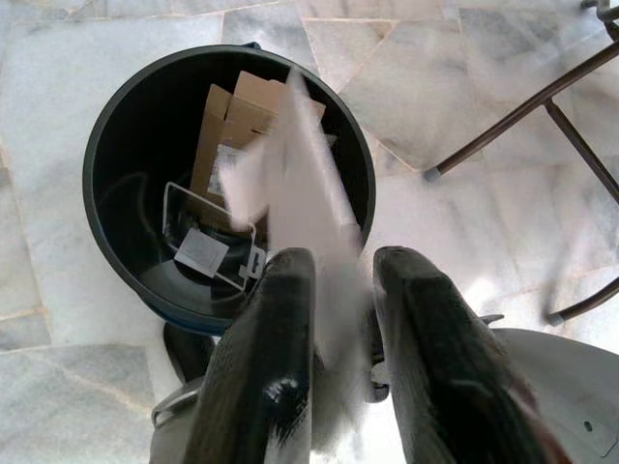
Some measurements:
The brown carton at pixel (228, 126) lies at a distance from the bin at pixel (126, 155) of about 0.118 m.
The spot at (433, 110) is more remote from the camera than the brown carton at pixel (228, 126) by 0.335 m.
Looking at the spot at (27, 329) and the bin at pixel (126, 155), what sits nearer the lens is the bin at pixel (126, 155).
